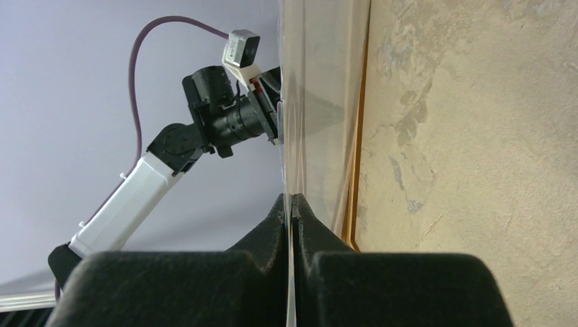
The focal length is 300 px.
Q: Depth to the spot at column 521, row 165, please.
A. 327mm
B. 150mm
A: B
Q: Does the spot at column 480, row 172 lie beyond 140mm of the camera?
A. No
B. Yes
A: B
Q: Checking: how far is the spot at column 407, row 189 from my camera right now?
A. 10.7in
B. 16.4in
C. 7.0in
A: A
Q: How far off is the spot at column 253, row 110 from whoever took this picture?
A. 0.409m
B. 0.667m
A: A
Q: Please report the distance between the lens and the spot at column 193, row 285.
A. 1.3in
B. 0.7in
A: A
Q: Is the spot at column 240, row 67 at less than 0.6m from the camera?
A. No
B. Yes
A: B
